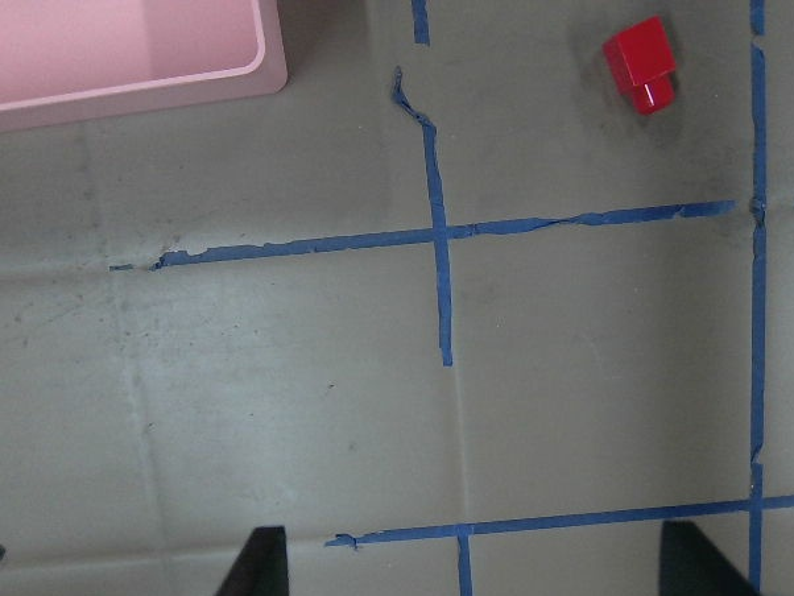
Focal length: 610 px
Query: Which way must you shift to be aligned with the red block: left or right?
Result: right
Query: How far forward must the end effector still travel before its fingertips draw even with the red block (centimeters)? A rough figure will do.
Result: about 27 centimetres
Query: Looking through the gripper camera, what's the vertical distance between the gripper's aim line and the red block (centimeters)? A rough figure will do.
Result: 20 centimetres up
